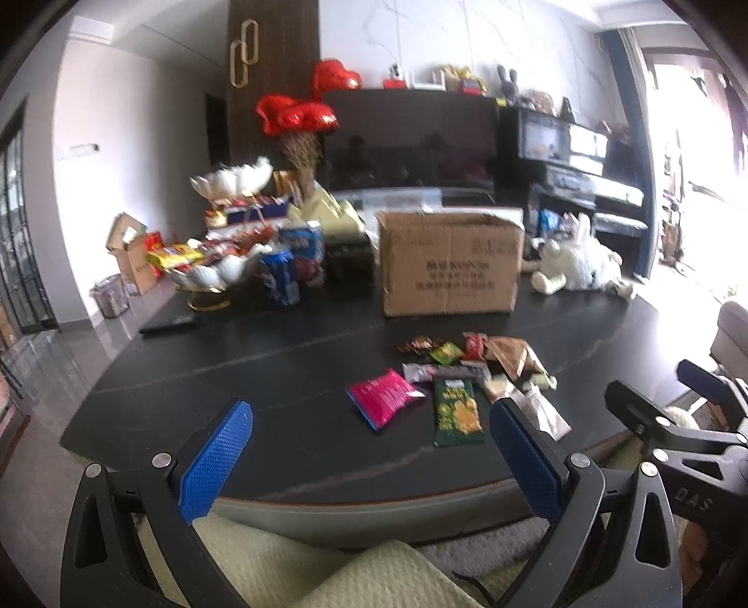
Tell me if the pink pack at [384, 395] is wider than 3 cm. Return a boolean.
true
